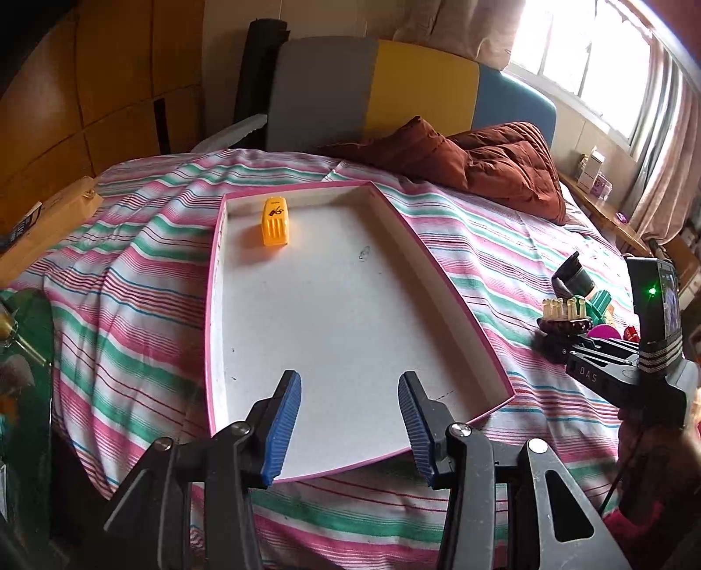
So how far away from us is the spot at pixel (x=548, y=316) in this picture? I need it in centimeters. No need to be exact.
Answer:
21 centimeters
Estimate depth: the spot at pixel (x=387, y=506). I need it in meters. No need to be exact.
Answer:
0.13 meters
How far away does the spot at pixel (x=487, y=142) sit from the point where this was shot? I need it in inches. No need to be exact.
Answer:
21 inches
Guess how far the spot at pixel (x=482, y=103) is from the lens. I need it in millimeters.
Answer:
660 millimeters
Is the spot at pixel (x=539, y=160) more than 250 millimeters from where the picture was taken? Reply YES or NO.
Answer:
YES
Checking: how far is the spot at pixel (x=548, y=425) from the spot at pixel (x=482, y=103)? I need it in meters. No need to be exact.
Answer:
1.00 meters
